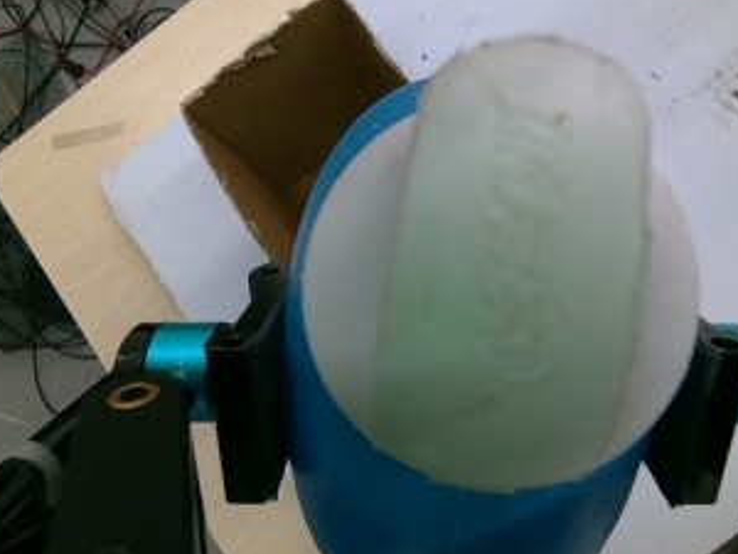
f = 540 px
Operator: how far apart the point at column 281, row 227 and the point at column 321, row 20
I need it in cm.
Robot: 11.1cm.
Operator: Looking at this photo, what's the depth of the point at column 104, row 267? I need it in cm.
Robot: 46.3cm.
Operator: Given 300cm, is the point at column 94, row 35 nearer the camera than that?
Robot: Yes.
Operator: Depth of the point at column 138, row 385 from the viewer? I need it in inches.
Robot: 2.9in.
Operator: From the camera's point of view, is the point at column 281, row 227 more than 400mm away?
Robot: No.
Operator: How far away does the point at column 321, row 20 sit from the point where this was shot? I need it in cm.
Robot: 26.4cm.
